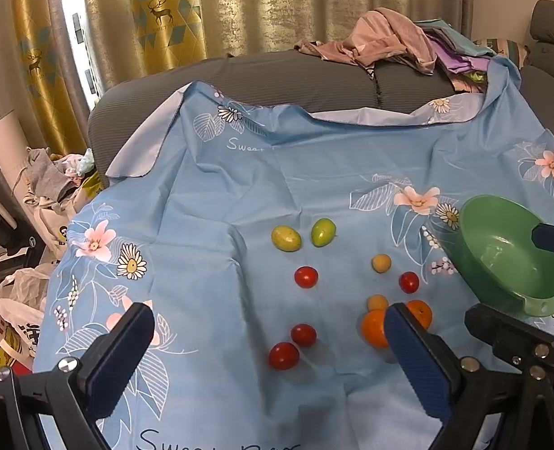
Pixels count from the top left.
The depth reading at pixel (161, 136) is 23.1 inches.
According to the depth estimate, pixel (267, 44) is 36.5 inches from the camera.
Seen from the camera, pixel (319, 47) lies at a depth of 25.8 inches.
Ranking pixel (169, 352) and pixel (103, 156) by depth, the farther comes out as pixel (103, 156).
